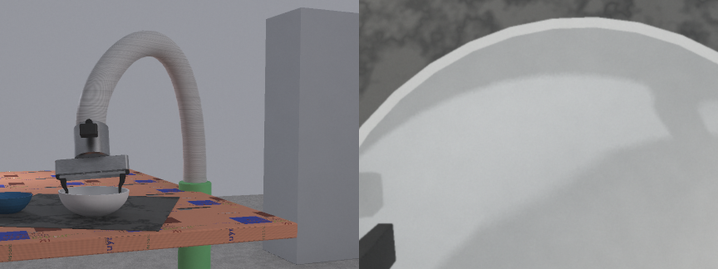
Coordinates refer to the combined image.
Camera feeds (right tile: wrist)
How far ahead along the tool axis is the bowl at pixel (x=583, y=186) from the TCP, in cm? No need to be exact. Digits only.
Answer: 3
